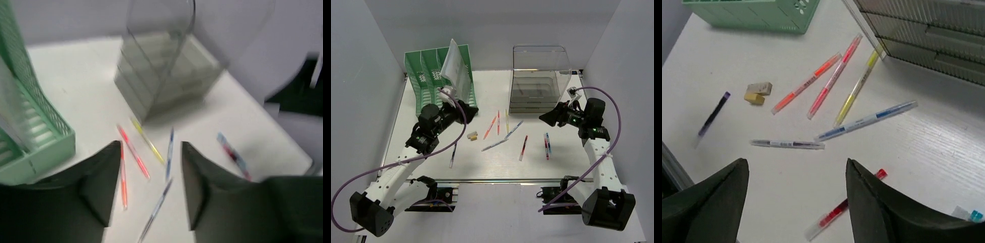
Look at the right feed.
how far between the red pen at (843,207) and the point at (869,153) Approx. 7.9 cm
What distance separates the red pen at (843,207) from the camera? Approx. 35.2 cm
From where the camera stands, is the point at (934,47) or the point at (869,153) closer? The point at (934,47)
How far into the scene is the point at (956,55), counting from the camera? Approx. 28.6 cm
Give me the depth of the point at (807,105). Approx. 44.3 cm
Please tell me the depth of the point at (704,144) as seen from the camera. Approx. 55.1 cm
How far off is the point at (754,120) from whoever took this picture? Approx. 49.7 cm
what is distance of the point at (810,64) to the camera Approx. 46.9 cm
